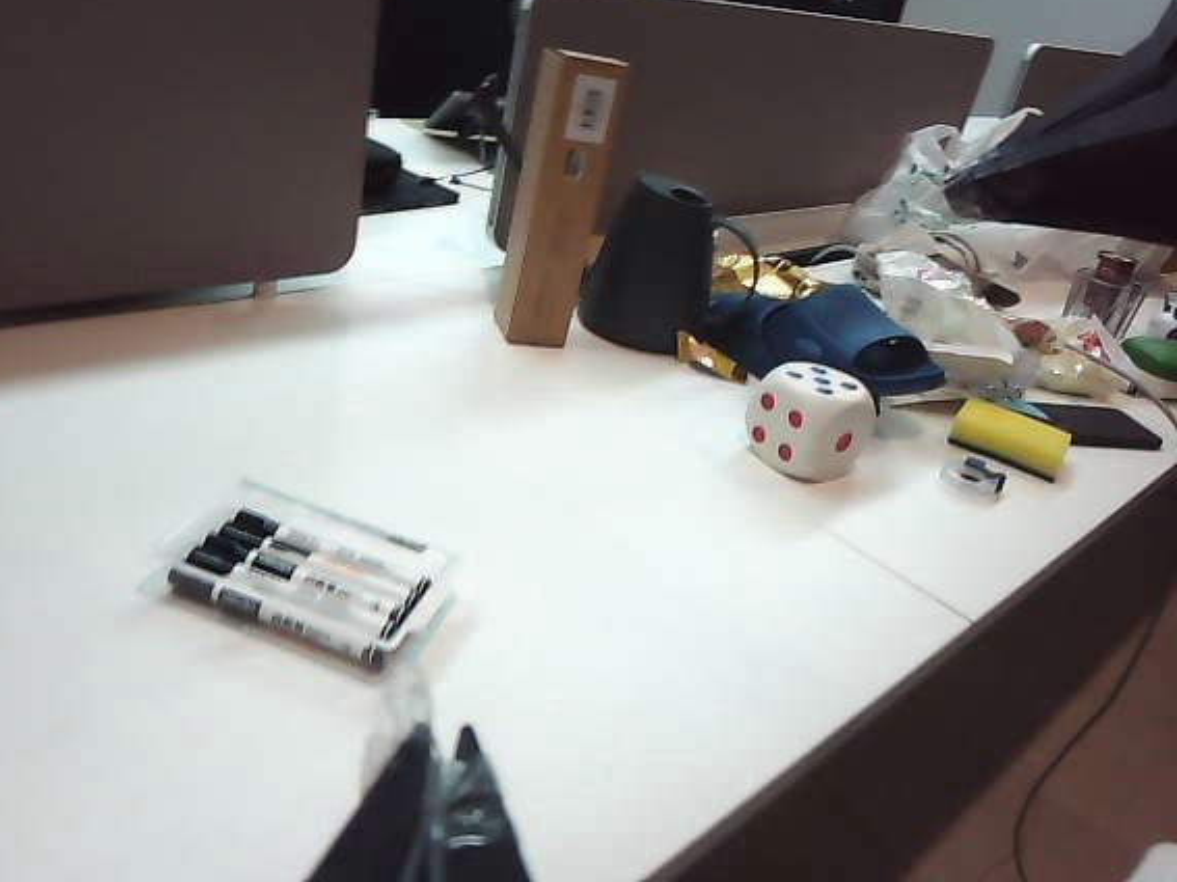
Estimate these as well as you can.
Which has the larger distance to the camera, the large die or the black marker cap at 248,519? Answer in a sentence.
The large die lies farther out.
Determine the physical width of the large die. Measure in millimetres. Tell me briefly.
Around 105 millimeters, I'd say.
